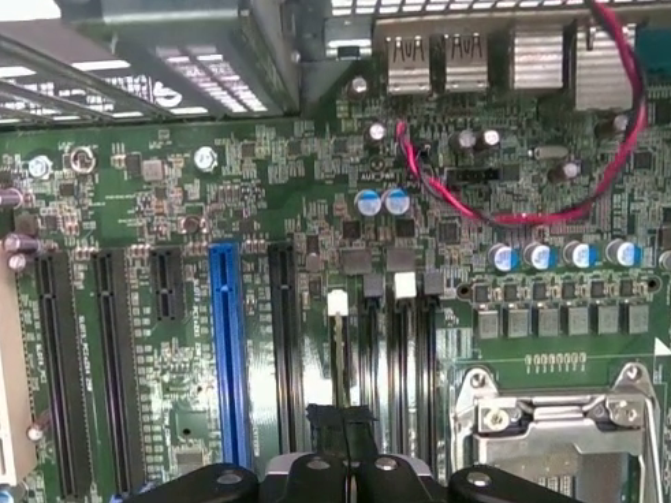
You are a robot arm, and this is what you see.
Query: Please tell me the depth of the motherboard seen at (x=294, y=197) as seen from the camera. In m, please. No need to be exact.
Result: 0.19 m.
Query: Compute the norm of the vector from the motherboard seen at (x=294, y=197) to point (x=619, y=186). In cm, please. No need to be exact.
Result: 11 cm.
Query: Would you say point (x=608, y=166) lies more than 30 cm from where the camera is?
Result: No.
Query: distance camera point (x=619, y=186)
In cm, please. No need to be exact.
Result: 19 cm.
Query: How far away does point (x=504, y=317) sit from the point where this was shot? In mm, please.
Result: 190 mm.
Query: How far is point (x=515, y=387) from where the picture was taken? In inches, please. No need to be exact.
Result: 8 in.
